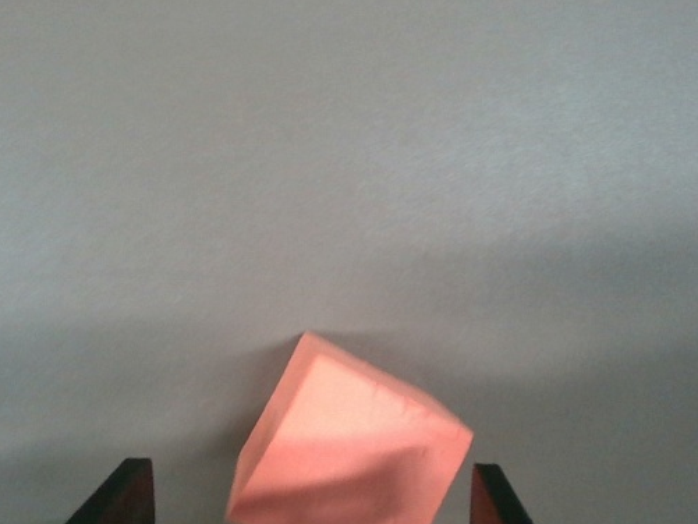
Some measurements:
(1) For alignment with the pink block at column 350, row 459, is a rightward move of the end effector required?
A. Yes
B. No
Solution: A
